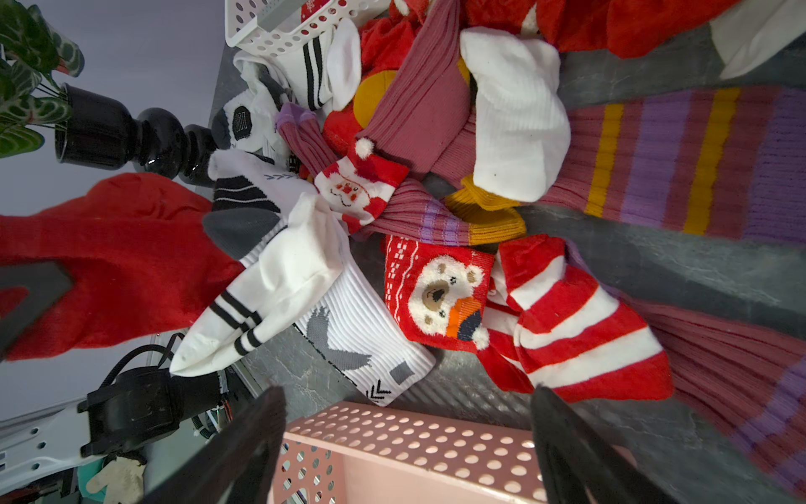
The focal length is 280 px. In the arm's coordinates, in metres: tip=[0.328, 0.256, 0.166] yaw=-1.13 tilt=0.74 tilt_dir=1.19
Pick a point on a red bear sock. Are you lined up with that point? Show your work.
Red bear sock: pixel (440, 296)
Spot straight below the gripper: (503, 328)
Offset right in the picture ≈ -0.043 m
Offset up in the picture ≈ 0.020 m
Picture right, in the arm's axes = (cos(yaw), sin(yaw)) = (cos(-1.13), sin(-1.13)) = (0.427, -0.904)
Picture up, in the arm's axes = (-sin(yaw), cos(yaw)) = (0.904, 0.427)
Move = offset right × picture right + offset up × picture up = -0.043 × (0.427, -0.904) + 0.020 × (0.904, 0.427) = (0.000, 0.047) m
Target = tip + move = (0.328, 0.256) + (0.000, 0.047) = (0.328, 0.303) m
Length of the move = √(0.000² + 0.047²) = 0.047 m
Lined up (within 0.02 m)? 0.047 ≥ 0.02, so no
